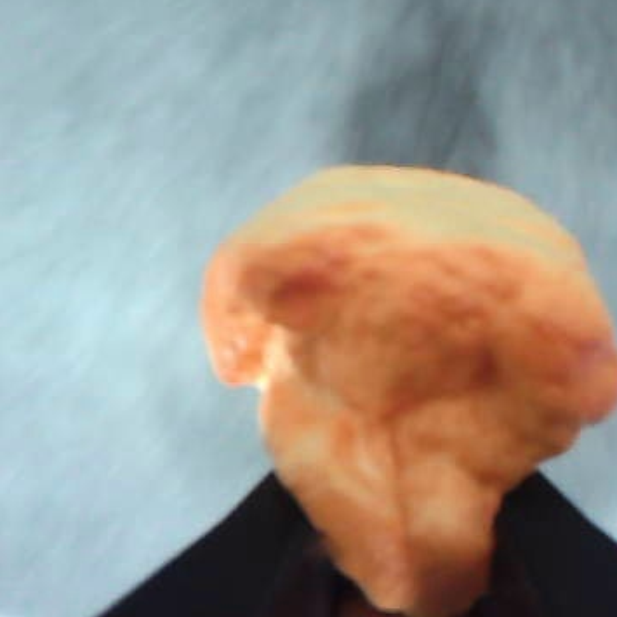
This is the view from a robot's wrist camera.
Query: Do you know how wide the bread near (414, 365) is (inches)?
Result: 1.7 in
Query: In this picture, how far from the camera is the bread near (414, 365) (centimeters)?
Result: 8.2 cm
